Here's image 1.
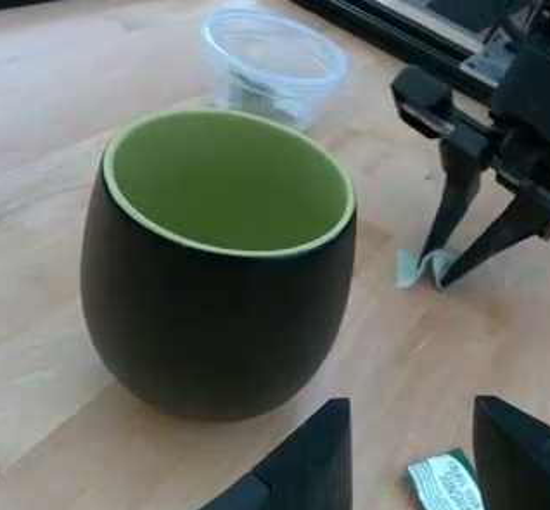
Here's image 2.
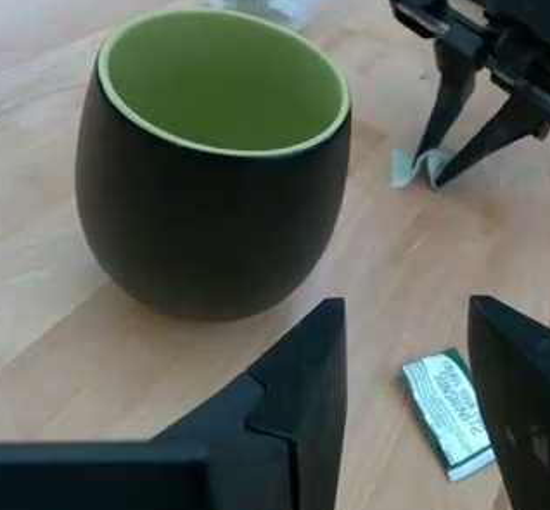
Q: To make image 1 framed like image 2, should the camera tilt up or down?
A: down
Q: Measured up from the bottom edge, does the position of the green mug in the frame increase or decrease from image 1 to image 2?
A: increase
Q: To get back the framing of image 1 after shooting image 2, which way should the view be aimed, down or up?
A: up
